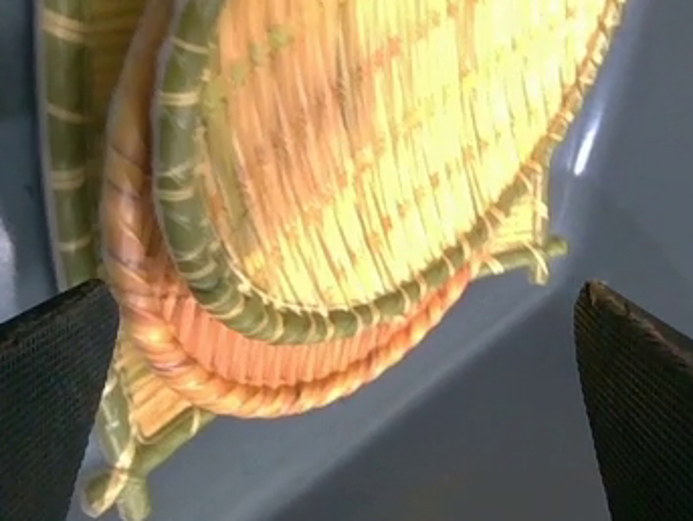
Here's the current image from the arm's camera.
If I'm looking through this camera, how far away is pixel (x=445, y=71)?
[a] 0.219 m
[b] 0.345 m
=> a
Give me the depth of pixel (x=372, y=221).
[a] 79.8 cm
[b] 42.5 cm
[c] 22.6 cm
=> c
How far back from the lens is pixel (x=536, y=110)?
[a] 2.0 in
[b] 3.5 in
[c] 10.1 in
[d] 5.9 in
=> c
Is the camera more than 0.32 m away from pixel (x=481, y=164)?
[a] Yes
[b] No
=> b
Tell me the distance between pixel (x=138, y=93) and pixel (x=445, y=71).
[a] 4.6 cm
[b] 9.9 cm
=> b
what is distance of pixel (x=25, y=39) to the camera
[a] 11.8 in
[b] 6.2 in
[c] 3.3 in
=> b
